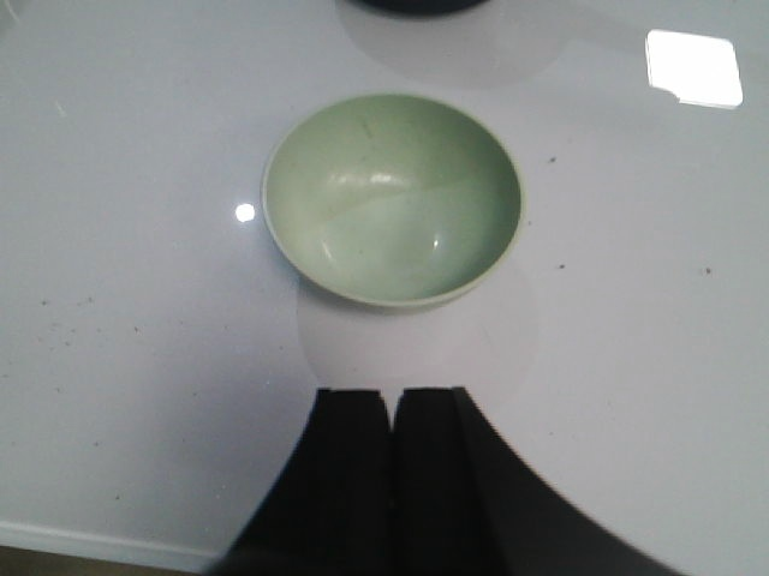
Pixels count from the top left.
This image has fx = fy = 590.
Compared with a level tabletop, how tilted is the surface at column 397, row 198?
about 1 deg
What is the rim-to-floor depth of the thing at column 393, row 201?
about 1.9 inches
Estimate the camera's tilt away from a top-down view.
about 26 deg
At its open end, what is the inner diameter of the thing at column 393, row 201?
about 4.9 inches
